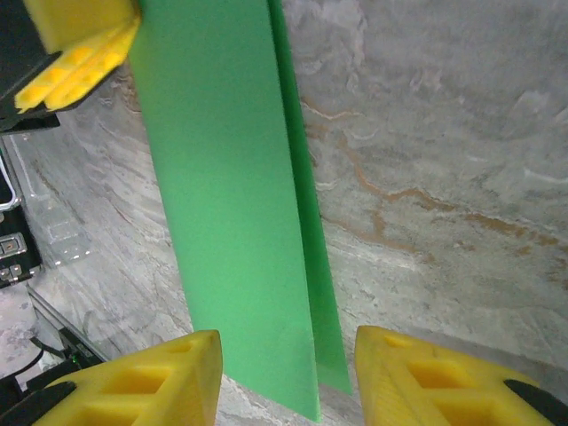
(1) quick q: point (x=249, y=55) farther from cam than point (x=250, y=331)? (yes/no)
Solution: No.
